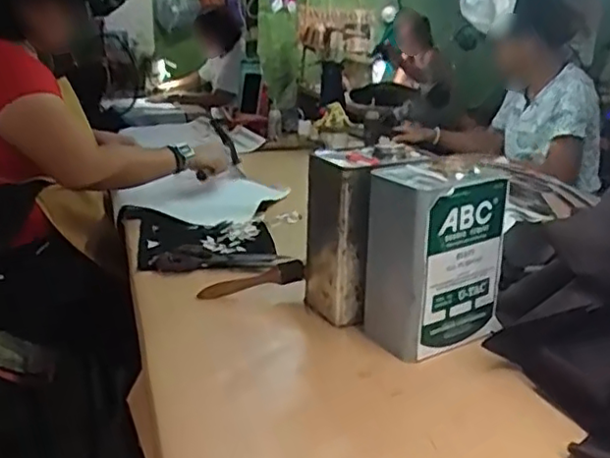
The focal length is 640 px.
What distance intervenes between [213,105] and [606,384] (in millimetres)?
2389

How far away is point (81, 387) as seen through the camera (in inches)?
52.24

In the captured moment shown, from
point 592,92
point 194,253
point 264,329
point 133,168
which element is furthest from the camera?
point 592,92

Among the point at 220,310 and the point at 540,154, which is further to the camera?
the point at 540,154

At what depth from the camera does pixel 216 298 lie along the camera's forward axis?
95.8 centimetres

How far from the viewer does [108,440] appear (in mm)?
1332

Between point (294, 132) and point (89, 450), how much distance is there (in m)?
1.087

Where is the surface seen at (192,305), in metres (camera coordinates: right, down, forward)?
(-0.165, 0.111, 0.931)

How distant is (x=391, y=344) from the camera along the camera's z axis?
0.837 meters

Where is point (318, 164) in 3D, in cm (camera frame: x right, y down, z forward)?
(1.9, -8.9, 88.2)

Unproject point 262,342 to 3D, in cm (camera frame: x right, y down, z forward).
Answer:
(-5.6, 15.2, 85.0)

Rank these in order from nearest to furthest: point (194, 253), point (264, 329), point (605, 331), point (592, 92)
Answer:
point (605, 331) < point (264, 329) < point (194, 253) < point (592, 92)

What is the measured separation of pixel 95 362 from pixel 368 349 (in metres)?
0.748

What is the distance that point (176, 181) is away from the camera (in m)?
1.335

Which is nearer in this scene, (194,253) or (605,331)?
(605,331)

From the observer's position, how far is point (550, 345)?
2.448ft

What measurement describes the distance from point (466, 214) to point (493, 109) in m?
1.328

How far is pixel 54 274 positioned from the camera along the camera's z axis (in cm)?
121.7

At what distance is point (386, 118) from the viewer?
224.0 centimetres

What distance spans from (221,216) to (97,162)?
0.300 metres

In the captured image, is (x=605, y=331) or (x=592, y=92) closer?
(x=605, y=331)

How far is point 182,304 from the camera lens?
3.052ft

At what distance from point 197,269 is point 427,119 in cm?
125.0
